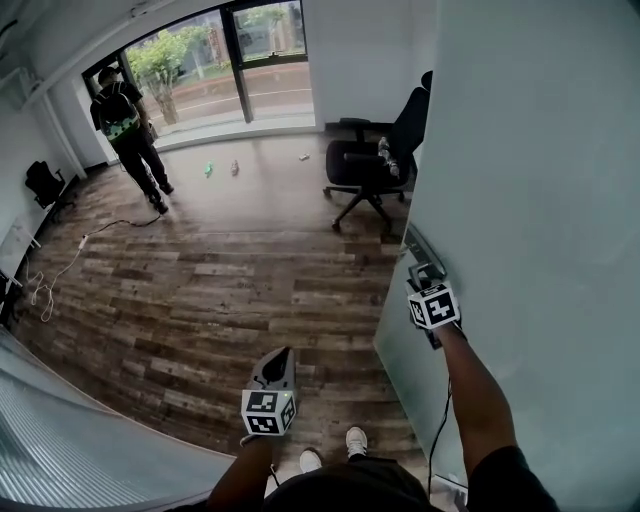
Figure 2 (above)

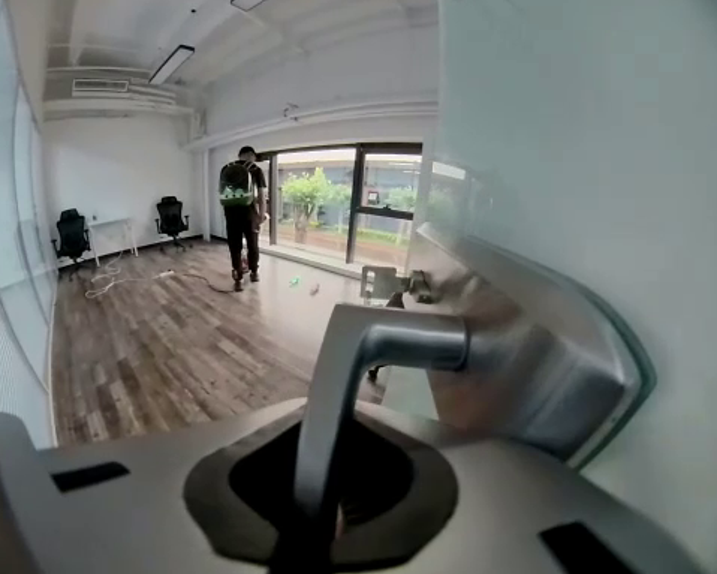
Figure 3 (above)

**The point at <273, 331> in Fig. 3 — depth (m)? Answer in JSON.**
{"estimate_m": 1.82}

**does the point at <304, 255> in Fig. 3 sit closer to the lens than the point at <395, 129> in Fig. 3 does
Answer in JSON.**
{"estimate": false}

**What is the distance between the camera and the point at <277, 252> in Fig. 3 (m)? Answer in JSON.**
{"estimate_m": 3.88}

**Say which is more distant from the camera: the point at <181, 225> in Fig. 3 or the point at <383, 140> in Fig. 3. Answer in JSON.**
{"estimate": "point at <181, 225> in Fig. 3"}

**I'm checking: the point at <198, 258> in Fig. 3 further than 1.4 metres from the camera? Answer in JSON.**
{"estimate": true}

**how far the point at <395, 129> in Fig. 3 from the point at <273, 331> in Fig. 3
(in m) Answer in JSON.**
{"estimate_m": 2.76}

